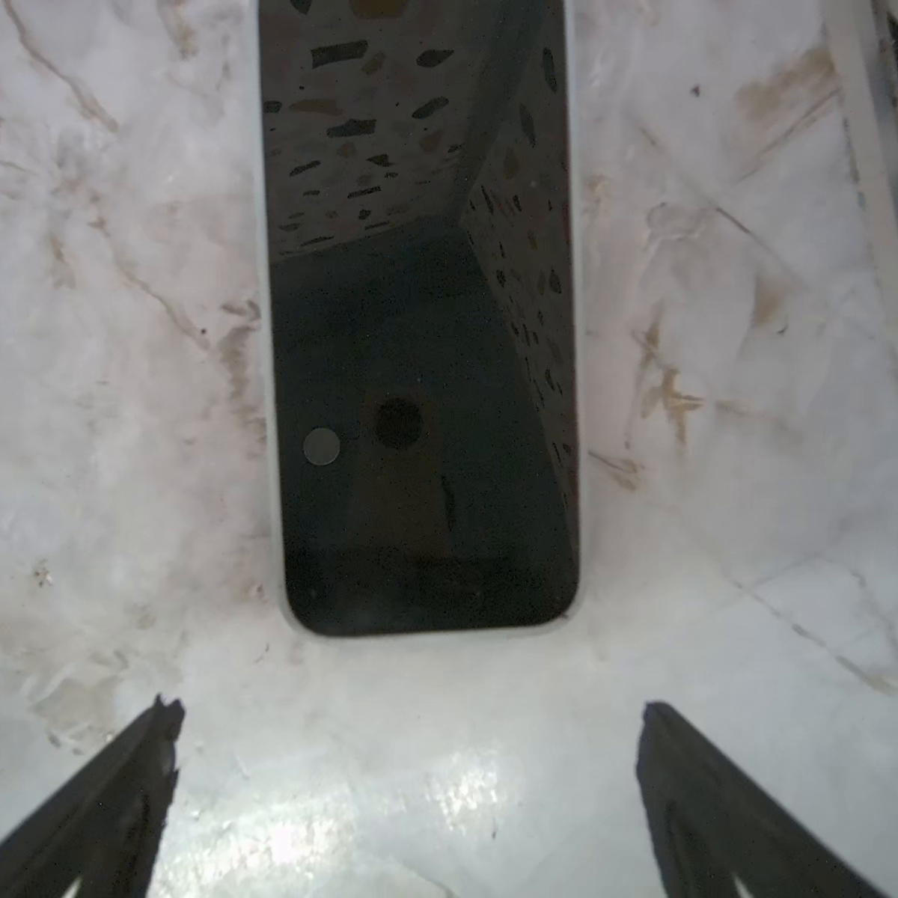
Is the phone less than 8 centimetres away from the gripper tips or not?
=> Yep
